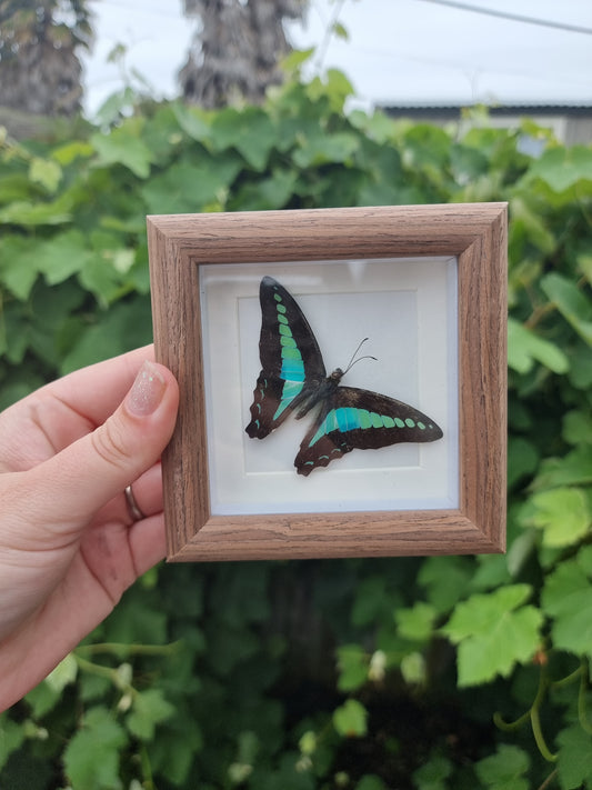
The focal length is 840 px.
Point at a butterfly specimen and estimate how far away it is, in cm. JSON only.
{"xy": [321, 390], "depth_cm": 27.9}
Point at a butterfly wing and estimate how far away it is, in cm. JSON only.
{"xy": [282, 360], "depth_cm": 27.8}
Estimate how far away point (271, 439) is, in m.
0.28
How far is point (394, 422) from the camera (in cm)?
28.0
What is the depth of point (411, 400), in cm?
28.0
